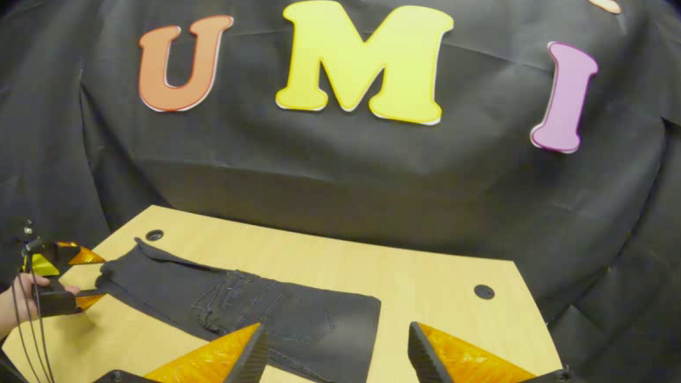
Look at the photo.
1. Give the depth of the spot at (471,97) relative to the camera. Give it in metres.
0.515
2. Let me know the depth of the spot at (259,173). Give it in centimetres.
64.5
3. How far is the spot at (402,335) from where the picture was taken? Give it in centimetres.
41.9
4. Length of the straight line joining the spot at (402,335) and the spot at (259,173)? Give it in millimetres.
503
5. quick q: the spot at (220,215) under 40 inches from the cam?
yes
